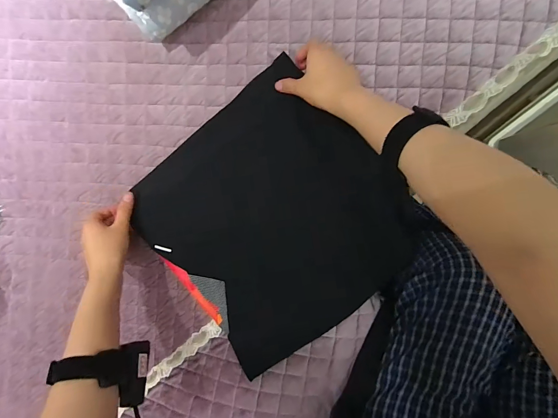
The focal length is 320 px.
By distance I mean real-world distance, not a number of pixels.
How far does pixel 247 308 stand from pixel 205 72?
34.3cm

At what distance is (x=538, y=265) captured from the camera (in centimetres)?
18.7

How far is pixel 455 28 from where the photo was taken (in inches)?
15.95

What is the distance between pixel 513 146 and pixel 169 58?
0.690 metres

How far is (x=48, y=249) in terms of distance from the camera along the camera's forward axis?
48.0 centimetres

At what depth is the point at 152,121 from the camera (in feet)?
1.506

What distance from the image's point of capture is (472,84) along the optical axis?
1.340 ft

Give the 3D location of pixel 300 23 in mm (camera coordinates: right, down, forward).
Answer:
(29, -255, 433)

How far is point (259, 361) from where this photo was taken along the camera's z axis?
16.62 inches

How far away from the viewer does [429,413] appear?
0.364m

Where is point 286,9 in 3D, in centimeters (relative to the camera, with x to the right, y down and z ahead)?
(1.0, -27.3, 43.2)

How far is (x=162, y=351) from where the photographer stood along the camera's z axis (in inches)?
18.29

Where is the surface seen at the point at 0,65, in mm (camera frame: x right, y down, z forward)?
(-413, -213, 463)

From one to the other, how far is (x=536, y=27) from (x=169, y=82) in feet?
1.600

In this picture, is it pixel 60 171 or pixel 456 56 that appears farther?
pixel 60 171

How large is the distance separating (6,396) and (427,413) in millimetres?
599

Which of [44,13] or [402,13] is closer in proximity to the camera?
[402,13]

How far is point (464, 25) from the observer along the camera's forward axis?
1.327ft

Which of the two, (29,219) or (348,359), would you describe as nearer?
(348,359)

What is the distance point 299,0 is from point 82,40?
319mm

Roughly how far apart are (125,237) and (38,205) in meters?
0.194
